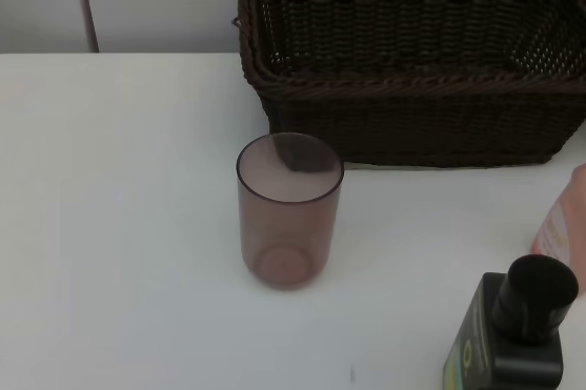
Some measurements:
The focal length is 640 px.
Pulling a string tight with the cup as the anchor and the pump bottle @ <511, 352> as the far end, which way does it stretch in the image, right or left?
right
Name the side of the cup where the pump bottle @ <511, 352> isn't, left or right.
left
